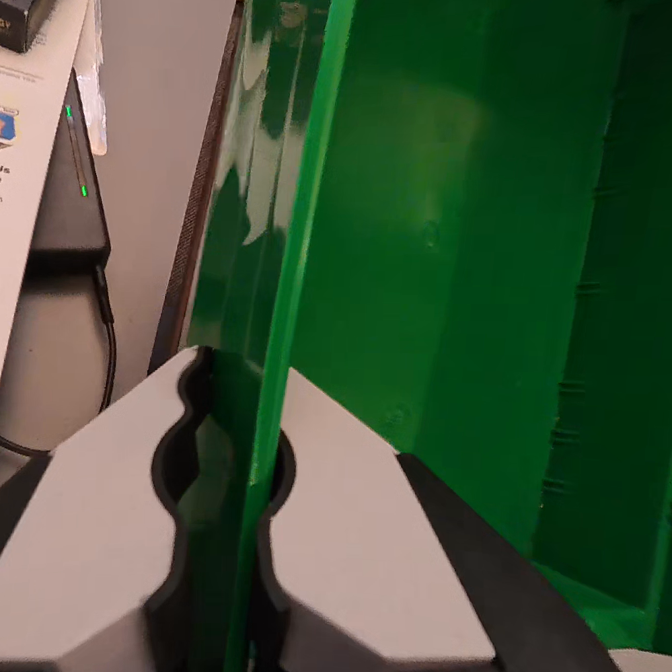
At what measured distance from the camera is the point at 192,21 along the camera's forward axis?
407 mm

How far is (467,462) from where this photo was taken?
229mm

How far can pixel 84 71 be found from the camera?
332 mm

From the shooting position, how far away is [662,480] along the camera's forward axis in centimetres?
22.6

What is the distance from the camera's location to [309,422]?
4.03 inches

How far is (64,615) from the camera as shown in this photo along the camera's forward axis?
5.8 centimetres

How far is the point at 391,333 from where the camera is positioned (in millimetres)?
212

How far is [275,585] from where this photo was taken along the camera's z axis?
68 millimetres

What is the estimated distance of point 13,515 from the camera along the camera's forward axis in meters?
0.071
